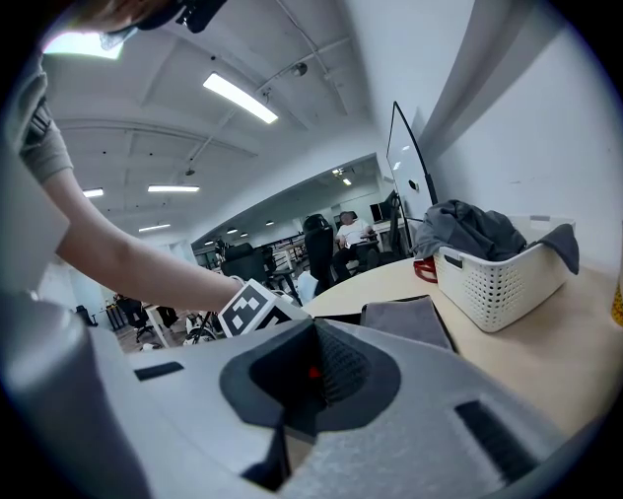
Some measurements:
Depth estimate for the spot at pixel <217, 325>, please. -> It's roughly 161 cm from the lens.
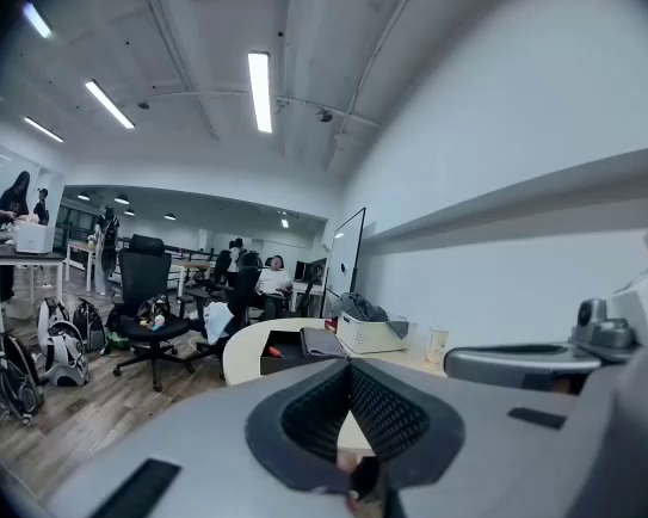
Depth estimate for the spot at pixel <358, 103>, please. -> It's roughly 178 cm from the lens.
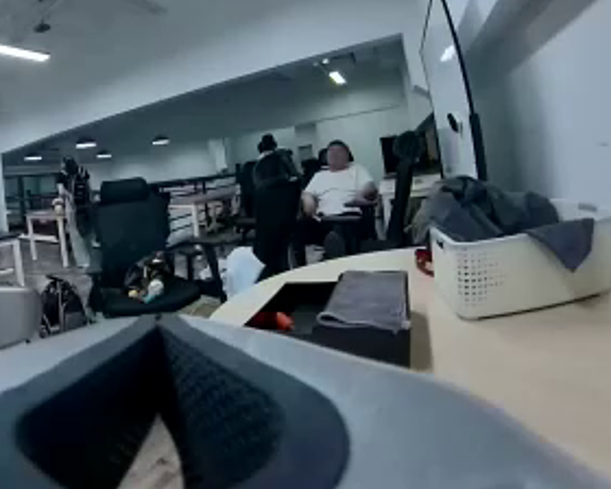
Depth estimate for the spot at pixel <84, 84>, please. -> It's roughly 385 cm from the lens.
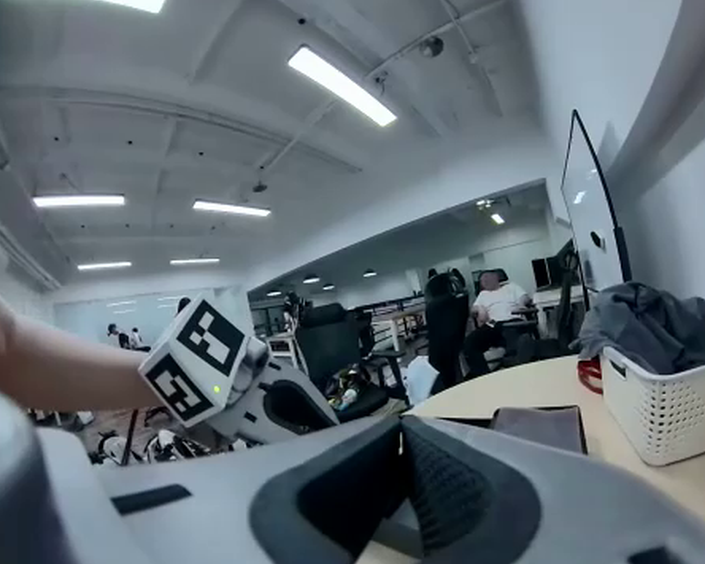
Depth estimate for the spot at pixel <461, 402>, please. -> It's roughly 53 cm from the lens.
